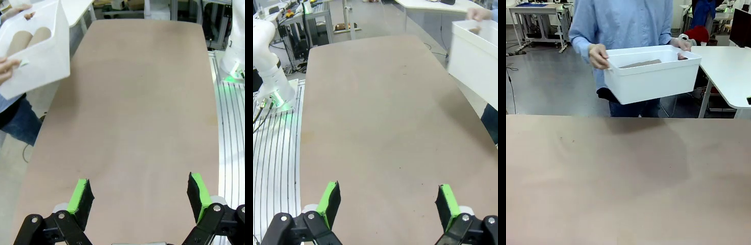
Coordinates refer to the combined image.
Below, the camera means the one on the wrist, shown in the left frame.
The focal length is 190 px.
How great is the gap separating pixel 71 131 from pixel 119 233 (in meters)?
0.355

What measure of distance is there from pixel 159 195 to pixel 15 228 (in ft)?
1.522

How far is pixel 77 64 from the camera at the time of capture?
77.8 centimetres

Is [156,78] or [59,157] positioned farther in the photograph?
[156,78]

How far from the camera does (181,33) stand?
0.815 metres

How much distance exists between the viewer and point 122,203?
1.554 feet

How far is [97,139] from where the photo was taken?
0.582 metres

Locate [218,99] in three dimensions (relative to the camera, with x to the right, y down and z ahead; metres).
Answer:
(0.444, -0.110, 0.776)

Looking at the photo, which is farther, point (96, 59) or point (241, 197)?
point (96, 59)

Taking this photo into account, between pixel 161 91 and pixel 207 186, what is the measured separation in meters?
0.355

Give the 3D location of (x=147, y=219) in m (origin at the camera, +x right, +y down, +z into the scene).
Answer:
(0.068, 0.256, 0.444)

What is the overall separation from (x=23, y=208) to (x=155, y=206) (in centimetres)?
41.0

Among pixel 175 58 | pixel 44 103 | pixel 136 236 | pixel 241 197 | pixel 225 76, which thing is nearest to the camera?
pixel 136 236

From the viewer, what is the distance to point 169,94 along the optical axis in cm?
63.6

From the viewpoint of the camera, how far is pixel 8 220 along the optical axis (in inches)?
51.66

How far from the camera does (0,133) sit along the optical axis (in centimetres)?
183.1

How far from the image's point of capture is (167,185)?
48.4 centimetres
